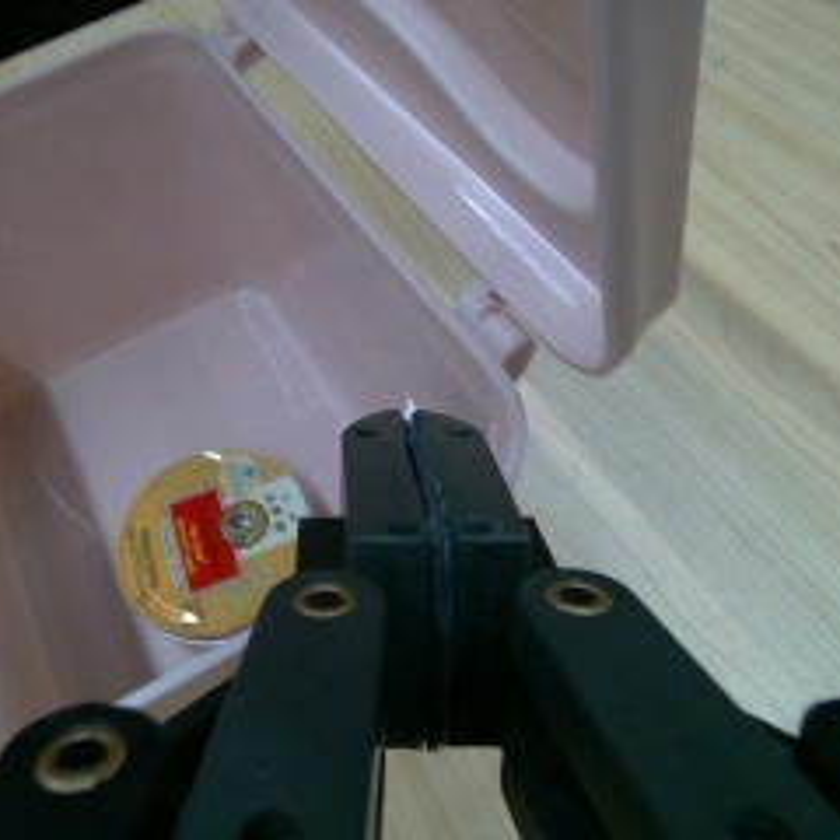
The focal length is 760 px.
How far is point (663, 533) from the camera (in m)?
0.266
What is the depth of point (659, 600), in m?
0.253
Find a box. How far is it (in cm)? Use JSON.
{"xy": [75, 288], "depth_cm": 31.5}
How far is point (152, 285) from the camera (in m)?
0.332
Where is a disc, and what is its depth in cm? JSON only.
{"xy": [204, 551], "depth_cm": 26.2}
